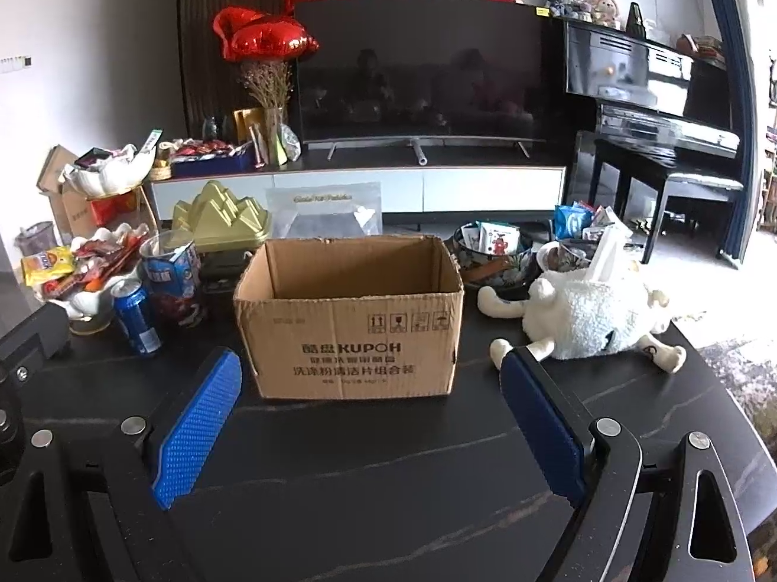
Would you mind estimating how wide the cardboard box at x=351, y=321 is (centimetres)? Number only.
23.0
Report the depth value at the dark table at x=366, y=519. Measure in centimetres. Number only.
27.5
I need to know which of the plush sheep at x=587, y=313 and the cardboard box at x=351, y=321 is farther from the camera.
plush sheep
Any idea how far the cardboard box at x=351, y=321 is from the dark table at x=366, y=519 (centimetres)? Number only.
20.2
